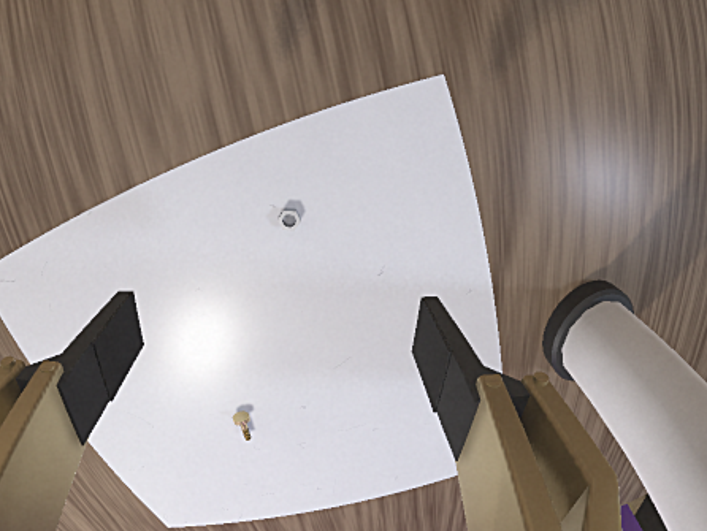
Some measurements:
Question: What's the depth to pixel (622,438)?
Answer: 21.1 cm

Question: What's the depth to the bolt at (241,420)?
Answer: 30.5 cm

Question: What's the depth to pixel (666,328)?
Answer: 33.5 cm

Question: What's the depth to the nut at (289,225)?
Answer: 25.7 cm

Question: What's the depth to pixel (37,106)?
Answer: 20.6 cm

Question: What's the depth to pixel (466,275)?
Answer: 28.6 cm

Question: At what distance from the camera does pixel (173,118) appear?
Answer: 22.5 cm

